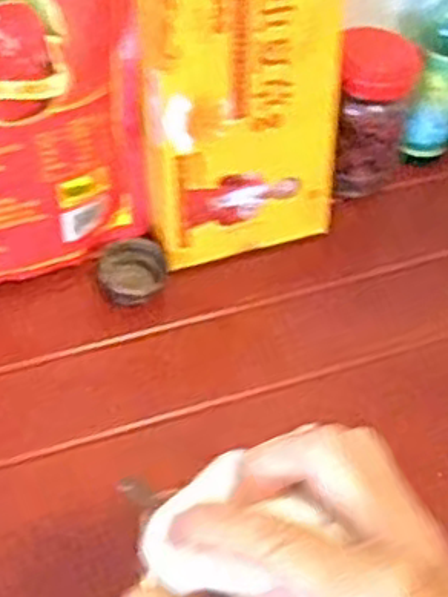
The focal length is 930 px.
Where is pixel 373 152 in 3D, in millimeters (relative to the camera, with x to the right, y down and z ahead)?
(119, -117, 732)

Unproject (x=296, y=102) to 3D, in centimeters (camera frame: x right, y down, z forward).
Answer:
(5.1, -13.9, 64.7)

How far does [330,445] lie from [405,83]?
45.9 cm

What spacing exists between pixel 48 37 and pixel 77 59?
0.028 meters

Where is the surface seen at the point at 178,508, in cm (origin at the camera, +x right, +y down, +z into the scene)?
(-1.6, 7.3, 32.8)

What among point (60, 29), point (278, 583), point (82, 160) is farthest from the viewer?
point (82, 160)

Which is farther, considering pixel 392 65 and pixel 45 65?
pixel 392 65

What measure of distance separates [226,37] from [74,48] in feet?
0.334

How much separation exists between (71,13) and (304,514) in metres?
0.400

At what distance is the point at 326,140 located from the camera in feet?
2.232

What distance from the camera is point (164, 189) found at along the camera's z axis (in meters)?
0.661

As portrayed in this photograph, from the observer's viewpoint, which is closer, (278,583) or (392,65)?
(278,583)

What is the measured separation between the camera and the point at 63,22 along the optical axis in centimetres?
59.3

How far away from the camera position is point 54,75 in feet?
1.978

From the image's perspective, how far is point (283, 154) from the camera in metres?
0.674

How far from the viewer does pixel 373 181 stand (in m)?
0.758

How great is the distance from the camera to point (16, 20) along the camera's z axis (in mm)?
578

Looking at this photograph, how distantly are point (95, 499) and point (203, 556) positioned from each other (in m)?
0.402

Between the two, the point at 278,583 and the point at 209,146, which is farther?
the point at 209,146

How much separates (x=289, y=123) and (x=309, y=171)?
5.0 cm

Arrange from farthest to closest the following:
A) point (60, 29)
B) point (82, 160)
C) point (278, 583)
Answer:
1. point (82, 160)
2. point (60, 29)
3. point (278, 583)

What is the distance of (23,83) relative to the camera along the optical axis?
59.7cm

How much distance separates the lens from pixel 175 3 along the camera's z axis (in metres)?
0.561
